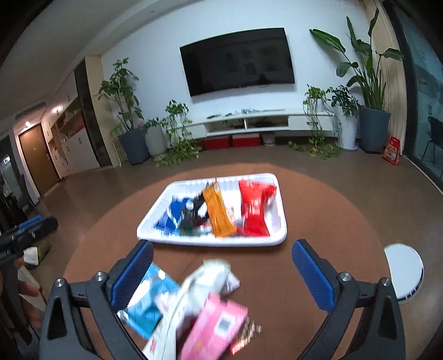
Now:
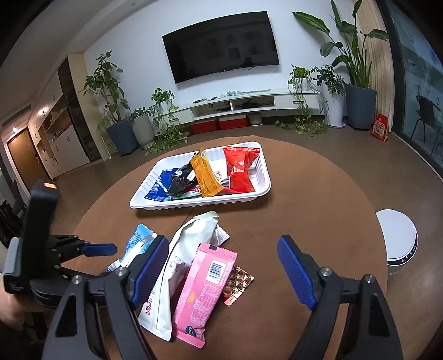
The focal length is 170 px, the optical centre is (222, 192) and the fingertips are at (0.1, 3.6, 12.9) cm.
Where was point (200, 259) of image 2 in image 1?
[209, 312]
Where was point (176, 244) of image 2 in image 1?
[185, 292]
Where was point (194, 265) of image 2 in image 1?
[203, 316]
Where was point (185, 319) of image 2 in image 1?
out of view
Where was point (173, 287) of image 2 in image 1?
[180, 334]
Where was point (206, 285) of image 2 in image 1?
[214, 337]
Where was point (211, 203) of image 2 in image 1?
[222, 245]
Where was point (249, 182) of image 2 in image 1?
[264, 224]
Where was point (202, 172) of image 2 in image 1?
[214, 208]
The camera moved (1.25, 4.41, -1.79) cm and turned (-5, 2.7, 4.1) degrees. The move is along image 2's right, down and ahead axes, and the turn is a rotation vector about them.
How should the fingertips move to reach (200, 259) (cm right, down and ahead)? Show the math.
Match in image 1: (209, 312)
Lens distortion: too large to triangulate
Depth by eye ≈ 17.2 cm
Right of the camera ≈ -2.4 cm
Down from the camera ≈ 7.3 cm
Offset = (right, down, depth) - fingertips = (-2.4, 7.3, 17.2) - (0.1, 3.6, 12.9) = (-2.5, 3.7, 4.3) cm
Would the fingertips close on that exact spot? no
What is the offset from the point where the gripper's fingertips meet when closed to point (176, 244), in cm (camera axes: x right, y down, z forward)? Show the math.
Match in image 1: (185, 292)
Lens distortion: too large to triangulate
Depth by eye ≈ 19.7 cm
Right of the camera ≈ -5.7 cm
Down from the camera ≈ 6.4 cm
Offset = (right, down, depth) - fingertips = (-5.7, 6.4, 19.7) - (0.1, 3.6, 12.9) = (-5.8, 2.8, 6.8) cm
Would the fingertips close on that exact spot? no
